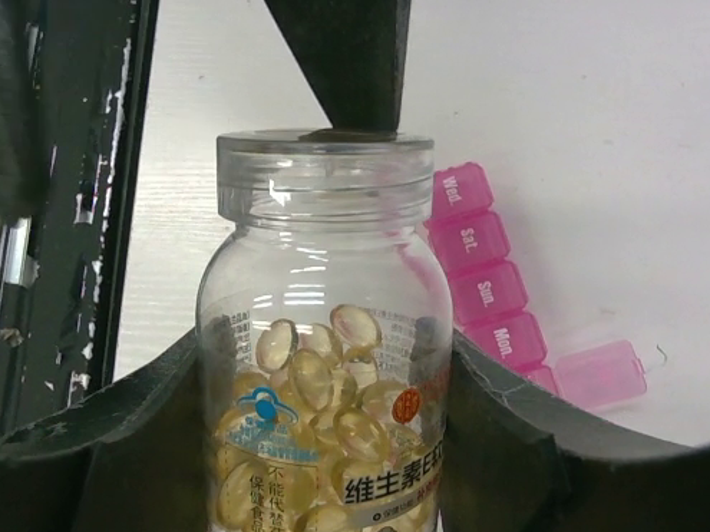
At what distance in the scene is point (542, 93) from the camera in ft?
1.113

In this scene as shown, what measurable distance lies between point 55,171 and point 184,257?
9.9 cm

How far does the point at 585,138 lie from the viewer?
334 millimetres

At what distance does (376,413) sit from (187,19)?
1.101ft

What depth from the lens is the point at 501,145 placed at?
334 mm

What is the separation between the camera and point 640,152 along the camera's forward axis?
0.332 meters

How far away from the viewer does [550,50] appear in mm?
344

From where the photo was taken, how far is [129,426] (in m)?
0.076

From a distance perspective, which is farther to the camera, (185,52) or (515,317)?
(185,52)

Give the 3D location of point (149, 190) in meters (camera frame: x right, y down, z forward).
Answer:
(-0.124, -0.046, 0.333)

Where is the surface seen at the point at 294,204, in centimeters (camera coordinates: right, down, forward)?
(-1.0, -1.0, 8.9)

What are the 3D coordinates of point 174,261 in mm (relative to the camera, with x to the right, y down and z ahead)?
(-106, -3, 325)

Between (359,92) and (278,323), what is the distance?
63mm

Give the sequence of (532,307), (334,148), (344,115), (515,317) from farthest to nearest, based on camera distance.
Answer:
1. (532,307)
2. (515,317)
3. (344,115)
4. (334,148)

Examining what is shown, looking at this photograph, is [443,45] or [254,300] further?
[443,45]

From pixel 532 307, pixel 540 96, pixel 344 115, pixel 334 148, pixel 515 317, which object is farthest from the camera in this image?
pixel 540 96

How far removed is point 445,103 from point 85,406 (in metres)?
0.296

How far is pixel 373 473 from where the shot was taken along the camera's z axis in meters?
0.095

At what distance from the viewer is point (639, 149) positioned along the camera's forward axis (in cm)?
33.2

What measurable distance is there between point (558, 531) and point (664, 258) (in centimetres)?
30.2

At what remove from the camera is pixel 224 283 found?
98mm

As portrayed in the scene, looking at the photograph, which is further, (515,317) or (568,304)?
(568,304)

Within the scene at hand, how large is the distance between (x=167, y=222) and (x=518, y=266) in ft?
0.677
